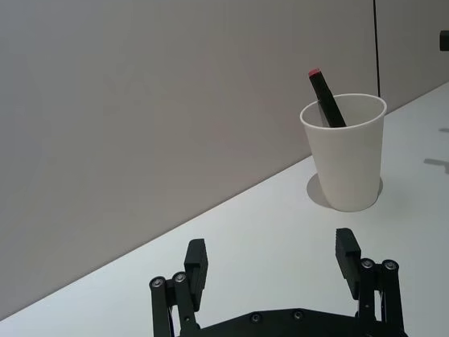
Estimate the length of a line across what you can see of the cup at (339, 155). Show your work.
Actual size ≈ 12.8 cm
Edge pixels: (335, 208), (345, 94)
Size in the image = √((345 - 335)² + (208 - 94)²) = 114 px
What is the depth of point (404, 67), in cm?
52.9
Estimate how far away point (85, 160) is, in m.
0.318
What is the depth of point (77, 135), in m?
0.308
